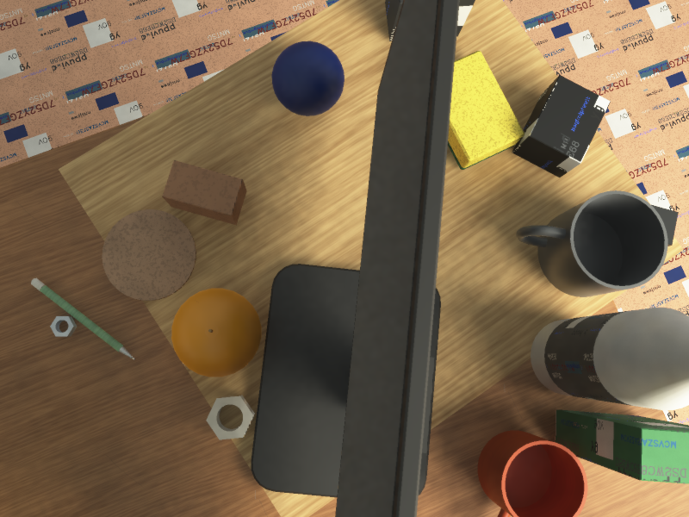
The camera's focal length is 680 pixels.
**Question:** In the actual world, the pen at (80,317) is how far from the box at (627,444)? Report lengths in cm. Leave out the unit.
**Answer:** 50.1

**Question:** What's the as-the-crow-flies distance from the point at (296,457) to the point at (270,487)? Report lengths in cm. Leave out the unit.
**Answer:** 3.7

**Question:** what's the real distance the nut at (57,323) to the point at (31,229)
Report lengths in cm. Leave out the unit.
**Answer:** 9.9

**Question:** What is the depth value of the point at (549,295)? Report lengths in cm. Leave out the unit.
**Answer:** 69.5

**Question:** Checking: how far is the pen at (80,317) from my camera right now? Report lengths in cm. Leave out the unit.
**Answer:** 65.7

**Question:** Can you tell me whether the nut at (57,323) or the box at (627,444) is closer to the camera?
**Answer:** box

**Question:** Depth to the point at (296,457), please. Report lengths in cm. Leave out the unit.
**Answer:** 64.8

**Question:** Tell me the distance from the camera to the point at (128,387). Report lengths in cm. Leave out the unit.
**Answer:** 65.8

